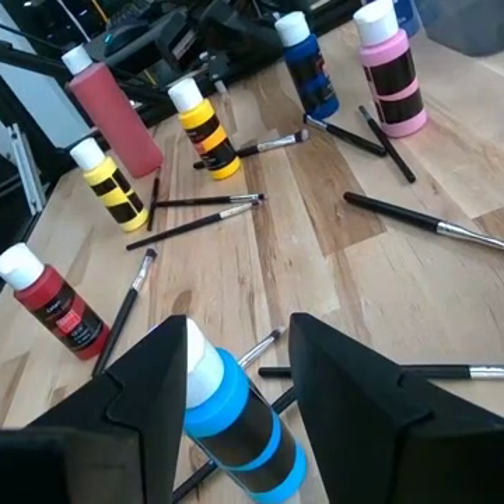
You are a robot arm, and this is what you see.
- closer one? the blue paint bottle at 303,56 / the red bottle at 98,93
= blue paint bottle
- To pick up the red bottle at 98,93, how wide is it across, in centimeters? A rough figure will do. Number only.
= 5
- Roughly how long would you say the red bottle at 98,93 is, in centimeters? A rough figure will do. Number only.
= 16
